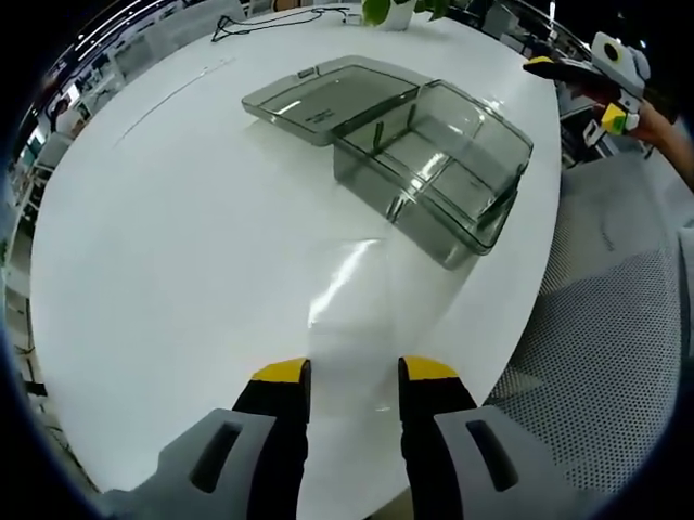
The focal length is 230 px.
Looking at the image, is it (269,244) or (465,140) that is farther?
(465,140)

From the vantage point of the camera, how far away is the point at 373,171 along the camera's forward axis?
125 mm

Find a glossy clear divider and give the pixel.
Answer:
[345,284]

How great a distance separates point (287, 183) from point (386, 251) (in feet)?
0.297

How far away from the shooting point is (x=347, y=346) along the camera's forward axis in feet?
0.424

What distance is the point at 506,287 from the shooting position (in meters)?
0.149

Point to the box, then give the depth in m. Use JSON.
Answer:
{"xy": [434, 163], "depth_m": 0.182}

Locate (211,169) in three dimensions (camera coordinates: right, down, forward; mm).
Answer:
(-126, -81, 166)

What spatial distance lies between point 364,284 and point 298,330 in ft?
0.164

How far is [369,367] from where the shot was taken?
126 mm

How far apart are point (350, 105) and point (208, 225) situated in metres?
0.154

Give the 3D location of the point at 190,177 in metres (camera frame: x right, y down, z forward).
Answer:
(-0.149, -0.076, 0.163)

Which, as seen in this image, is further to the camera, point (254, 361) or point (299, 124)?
point (299, 124)

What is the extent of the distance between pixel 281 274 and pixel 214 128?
0.192 m

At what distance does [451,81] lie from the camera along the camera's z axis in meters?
0.260

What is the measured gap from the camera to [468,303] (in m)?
0.143

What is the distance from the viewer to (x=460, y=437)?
45 millimetres

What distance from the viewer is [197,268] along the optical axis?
13.7cm
